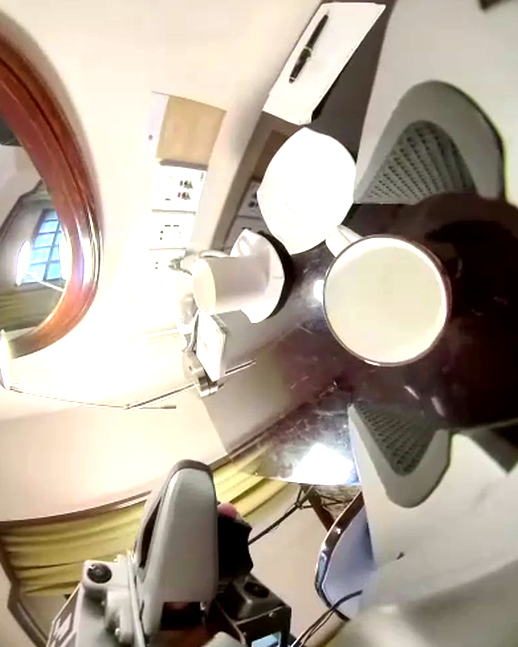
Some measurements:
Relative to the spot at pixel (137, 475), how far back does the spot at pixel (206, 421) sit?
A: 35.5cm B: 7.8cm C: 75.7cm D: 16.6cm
A

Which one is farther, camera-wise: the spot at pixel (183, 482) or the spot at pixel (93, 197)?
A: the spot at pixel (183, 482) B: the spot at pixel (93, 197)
B

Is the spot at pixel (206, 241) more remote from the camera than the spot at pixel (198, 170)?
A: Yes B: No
A

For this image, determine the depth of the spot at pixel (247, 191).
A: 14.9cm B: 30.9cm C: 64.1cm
B

